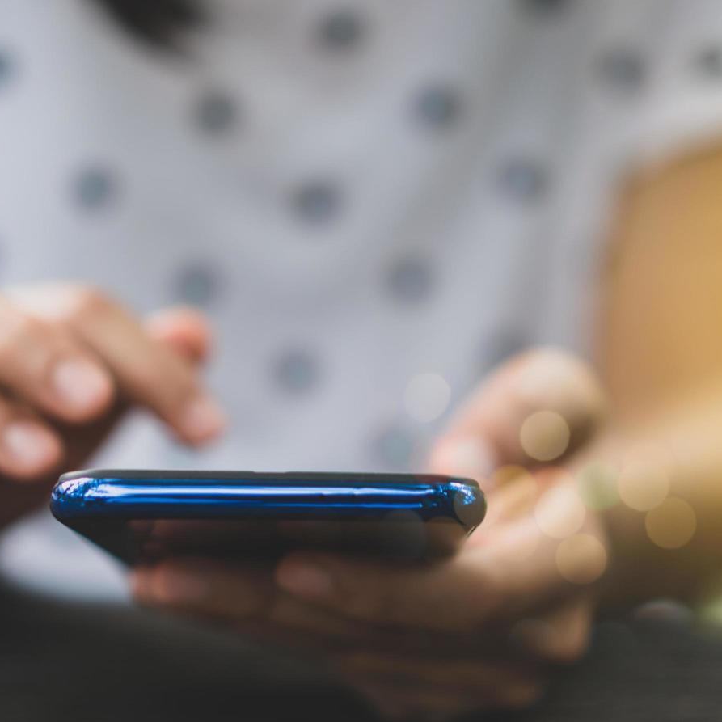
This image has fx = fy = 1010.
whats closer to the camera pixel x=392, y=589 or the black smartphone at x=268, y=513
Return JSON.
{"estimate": "black smartphone at x=268, y=513"}
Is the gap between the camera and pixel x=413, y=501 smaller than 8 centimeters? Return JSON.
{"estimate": false}
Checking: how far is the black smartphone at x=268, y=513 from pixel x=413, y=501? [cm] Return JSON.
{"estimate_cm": 2.5}
